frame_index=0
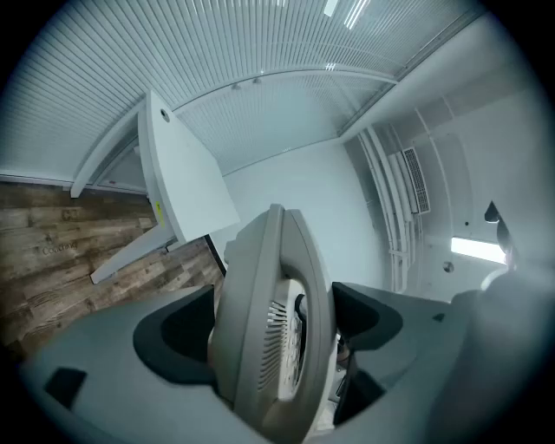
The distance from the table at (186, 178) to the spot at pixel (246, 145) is 0.84 meters.
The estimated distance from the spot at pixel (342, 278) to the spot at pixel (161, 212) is 2.39 meters.
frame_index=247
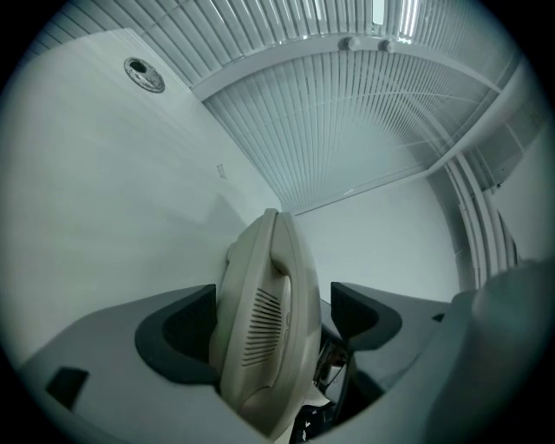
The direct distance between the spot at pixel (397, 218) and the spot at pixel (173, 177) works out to 1.54 meters.
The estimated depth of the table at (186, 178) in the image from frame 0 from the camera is 0.42 meters.
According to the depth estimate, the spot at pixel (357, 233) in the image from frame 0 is 1.92 meters from the camera.
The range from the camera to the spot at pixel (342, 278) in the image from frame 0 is 1.97 meters.
